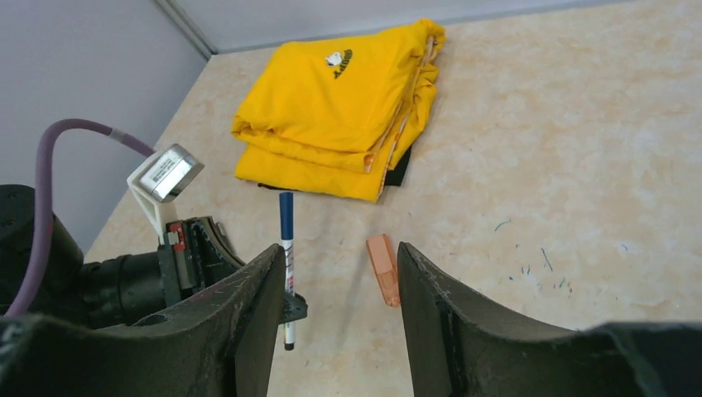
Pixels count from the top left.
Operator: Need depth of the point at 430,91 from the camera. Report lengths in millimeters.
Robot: 484 mm
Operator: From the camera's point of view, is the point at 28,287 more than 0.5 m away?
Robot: no
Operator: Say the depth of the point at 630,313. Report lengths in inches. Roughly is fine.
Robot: 12 in
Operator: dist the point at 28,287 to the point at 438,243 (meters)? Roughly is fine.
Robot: 0.35 m
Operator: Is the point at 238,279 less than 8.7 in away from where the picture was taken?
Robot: yes
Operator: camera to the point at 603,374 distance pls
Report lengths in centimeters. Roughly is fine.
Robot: 4 cm
